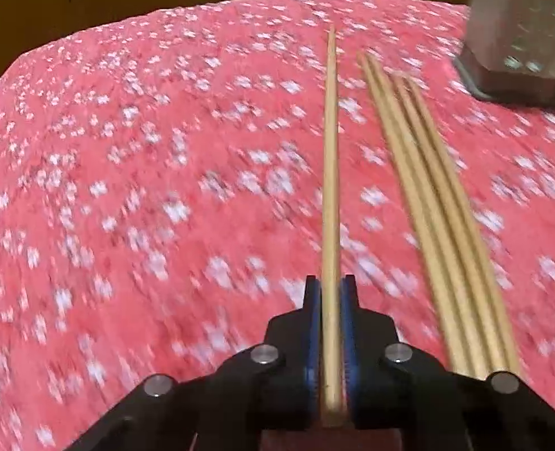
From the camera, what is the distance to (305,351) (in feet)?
0.261

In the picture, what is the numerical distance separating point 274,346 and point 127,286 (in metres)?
0.088

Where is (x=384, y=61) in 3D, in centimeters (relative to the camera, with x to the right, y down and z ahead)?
(7.2, -11.4, 21.2)

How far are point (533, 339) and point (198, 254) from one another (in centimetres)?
14.4

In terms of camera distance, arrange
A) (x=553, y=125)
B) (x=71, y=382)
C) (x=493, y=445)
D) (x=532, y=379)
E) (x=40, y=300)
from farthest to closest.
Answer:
1. (x=553, y=125)
2. (x=40, y=300)
3. (x=71, y=382)
4. (x=532, y=379)
5. (x=493, y=445)

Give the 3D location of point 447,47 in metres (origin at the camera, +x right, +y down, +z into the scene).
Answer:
(0.129, -0.139, 0.219)

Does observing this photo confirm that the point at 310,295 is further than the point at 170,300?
No

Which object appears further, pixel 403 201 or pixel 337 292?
pixel 403 201

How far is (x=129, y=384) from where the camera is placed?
0.117m

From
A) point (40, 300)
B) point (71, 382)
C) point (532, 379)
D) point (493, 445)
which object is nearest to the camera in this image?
point (493, 445)

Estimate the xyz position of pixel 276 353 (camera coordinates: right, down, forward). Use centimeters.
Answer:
(-0.1, 3.0, 7.8)

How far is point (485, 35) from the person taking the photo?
15.6cm

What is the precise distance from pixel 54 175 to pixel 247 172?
13.1cm

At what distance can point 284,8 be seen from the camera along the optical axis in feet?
0.888

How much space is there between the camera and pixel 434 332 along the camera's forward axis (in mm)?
116

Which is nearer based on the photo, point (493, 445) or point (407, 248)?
point (493, 445)

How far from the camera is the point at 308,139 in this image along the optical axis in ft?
0.576

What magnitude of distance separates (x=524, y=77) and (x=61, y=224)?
11.41 inches

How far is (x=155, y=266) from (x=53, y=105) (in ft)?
0.658

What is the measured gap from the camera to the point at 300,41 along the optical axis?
234 mm

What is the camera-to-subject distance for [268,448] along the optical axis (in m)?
0.101

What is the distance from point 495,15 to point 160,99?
0.707 feet

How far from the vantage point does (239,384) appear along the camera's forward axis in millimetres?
69
